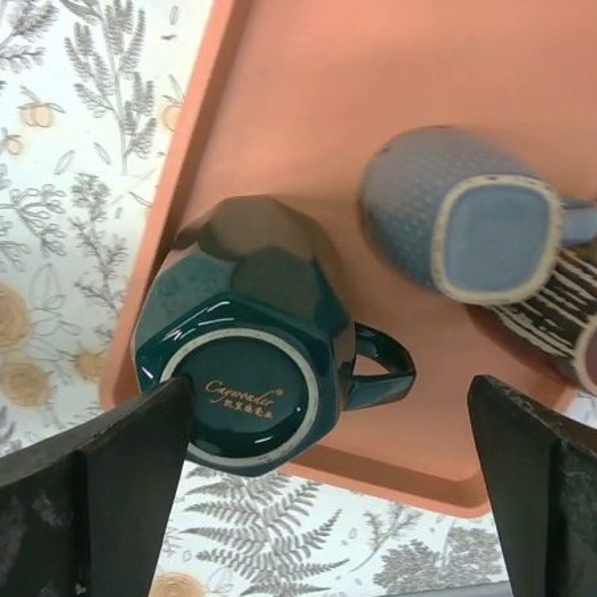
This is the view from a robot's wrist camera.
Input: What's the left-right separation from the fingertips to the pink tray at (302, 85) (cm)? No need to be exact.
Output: left 1 cm
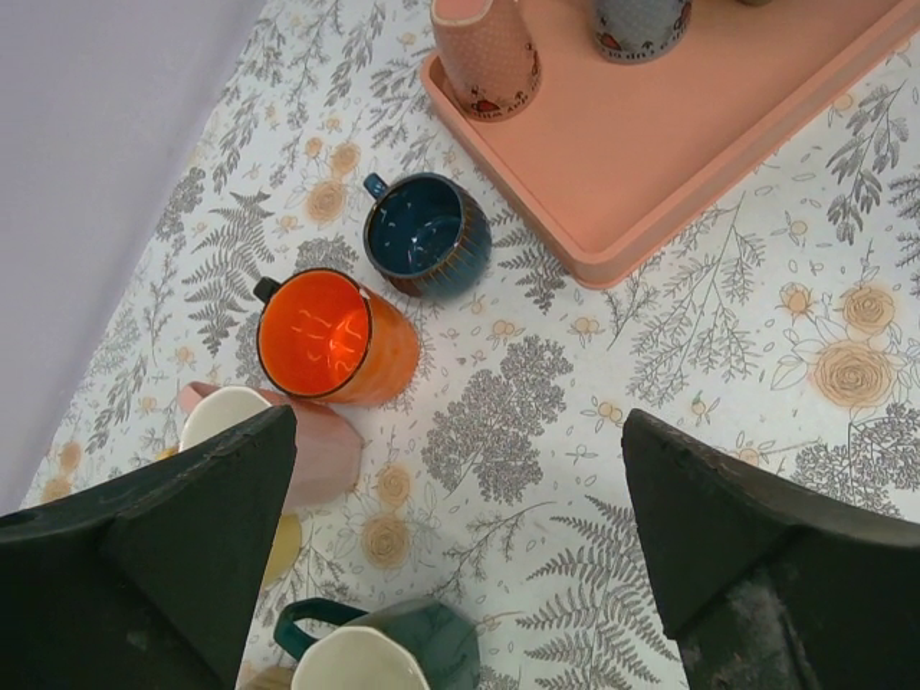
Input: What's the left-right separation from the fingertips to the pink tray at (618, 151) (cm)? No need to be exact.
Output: right 11 cm
